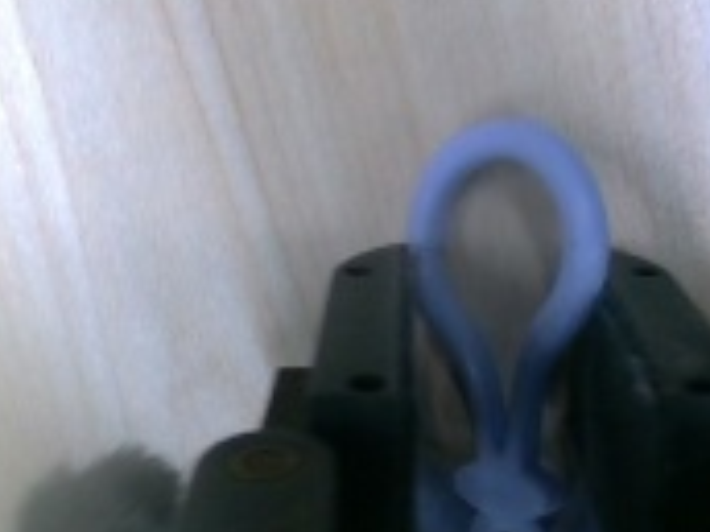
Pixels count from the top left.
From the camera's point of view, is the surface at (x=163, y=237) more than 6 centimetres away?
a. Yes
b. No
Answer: a
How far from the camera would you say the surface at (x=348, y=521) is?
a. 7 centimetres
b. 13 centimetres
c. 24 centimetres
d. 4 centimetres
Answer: a
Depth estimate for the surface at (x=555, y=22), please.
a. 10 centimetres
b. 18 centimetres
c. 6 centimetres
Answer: a
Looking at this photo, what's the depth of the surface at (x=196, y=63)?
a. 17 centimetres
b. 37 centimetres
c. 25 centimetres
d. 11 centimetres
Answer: d
